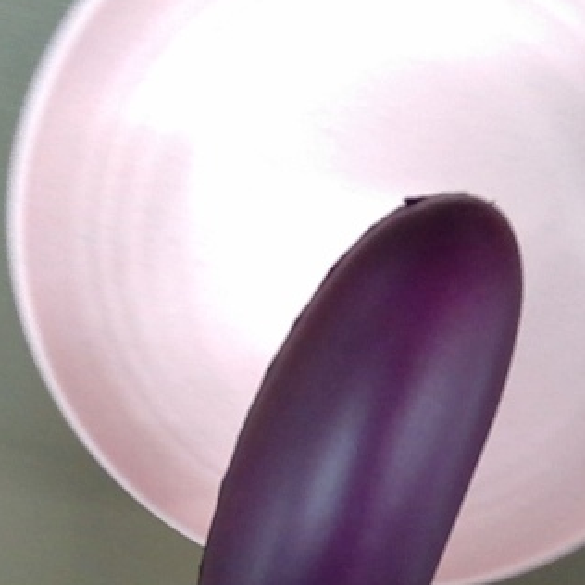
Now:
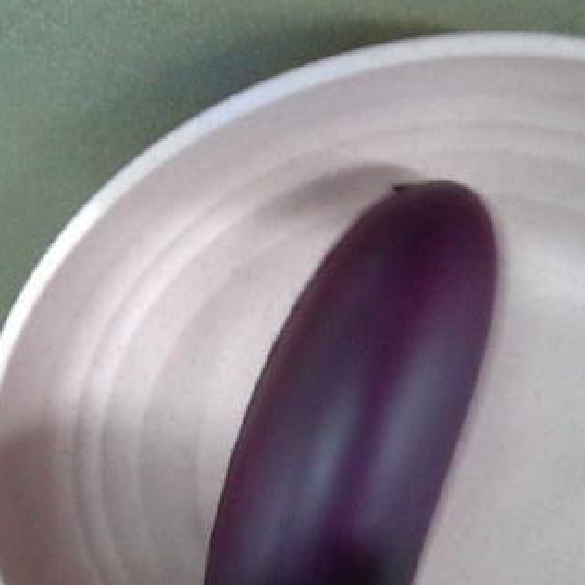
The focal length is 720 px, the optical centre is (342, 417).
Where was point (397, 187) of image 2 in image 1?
moved
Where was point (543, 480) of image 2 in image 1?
hidden
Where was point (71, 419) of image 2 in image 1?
[82, 198]
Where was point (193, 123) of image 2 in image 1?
out of view
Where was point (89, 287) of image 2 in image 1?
[89, 80]
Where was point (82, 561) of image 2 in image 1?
[96, 327]
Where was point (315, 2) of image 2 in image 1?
out of view
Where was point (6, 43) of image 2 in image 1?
out of view
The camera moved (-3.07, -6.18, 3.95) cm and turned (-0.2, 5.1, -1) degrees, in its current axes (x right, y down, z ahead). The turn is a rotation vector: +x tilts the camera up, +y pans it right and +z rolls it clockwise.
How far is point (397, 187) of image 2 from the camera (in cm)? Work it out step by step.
Match in image 1: it moved, so can't triangulate
Depth by eye ≈ 13.2 cm
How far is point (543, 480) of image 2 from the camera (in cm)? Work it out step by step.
Match in image 1: hidden, so can't triangulate
Depth by eye ≈ 16.6 cm
